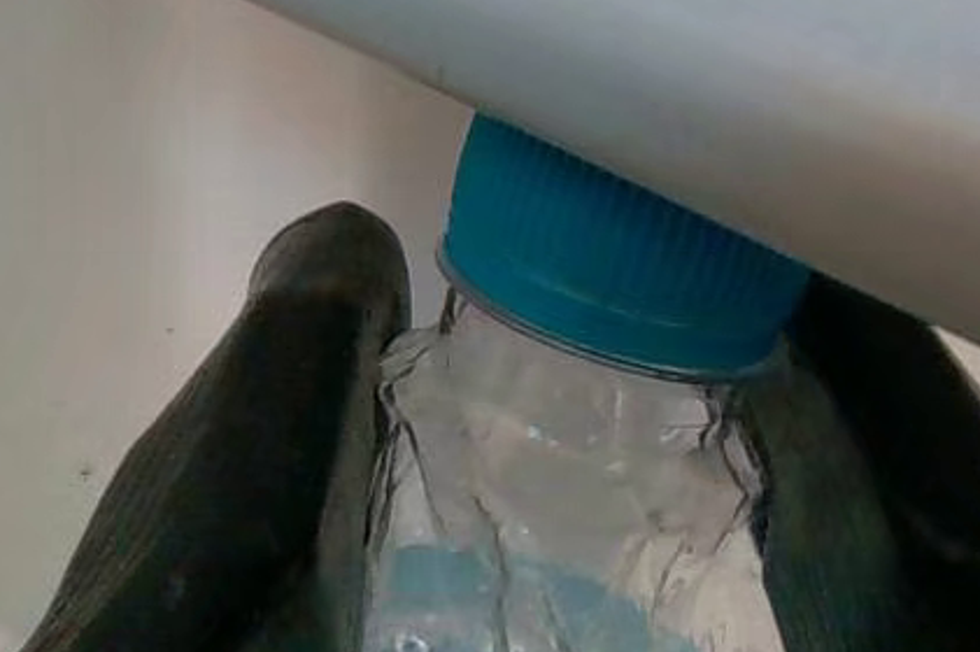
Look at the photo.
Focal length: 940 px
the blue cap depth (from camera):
7.2 cm.
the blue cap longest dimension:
2.8 cm.
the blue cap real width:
1.4 cm.
